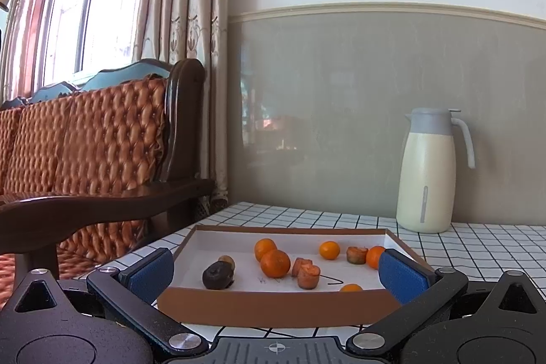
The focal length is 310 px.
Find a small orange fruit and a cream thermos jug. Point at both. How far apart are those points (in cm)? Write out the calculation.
Small orange fruit: pixel (276, 263), depth: about 42.3 cm
Cream thermos jug: pixel (427, 185), depth: about 61.1 cm
Offset across the image: about 33.4 cm
Depth offset = 61.1 - 42.3 = 18.8 cm
Total distance = sqrt(offset across the image^2 + depth offset^2) = sqrt(33.4^2 + 18.8^2) = 38.3 cm
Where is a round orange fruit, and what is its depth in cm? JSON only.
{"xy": [264, 244], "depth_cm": 46.4}
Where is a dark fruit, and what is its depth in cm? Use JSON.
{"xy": [218, 276], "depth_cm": 38.1}
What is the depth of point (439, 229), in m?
0.62
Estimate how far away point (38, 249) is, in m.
0.37
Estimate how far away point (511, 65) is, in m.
0.62
